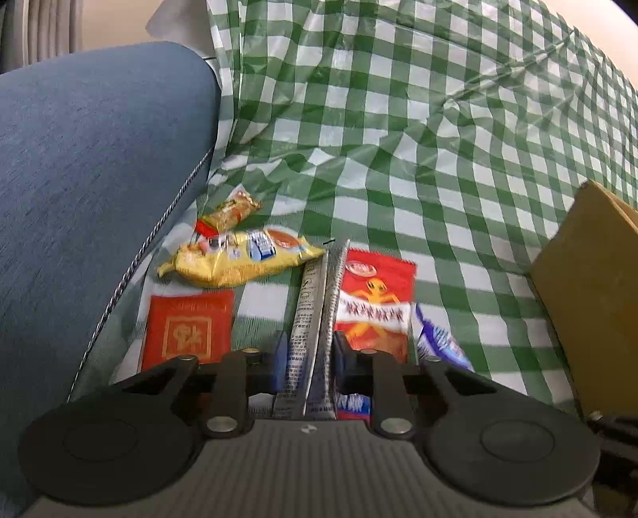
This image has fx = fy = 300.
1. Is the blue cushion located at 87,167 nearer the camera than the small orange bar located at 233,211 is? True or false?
True.
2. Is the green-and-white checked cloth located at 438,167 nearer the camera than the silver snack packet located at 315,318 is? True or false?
False.
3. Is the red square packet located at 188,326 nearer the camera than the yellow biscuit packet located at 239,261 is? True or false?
True.
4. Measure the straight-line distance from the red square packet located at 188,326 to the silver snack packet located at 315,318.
7.5 cm.
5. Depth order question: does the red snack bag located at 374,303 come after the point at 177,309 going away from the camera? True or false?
True.
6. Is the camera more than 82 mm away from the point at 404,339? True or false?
True.
